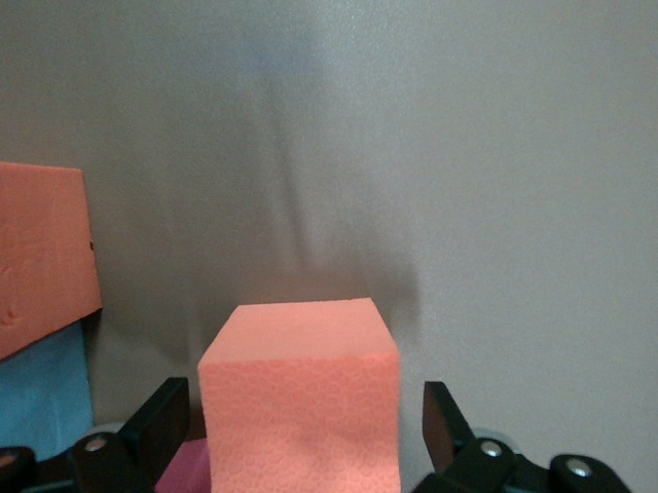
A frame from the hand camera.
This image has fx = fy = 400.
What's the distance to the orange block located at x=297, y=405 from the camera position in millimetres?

Maybe 110mm.

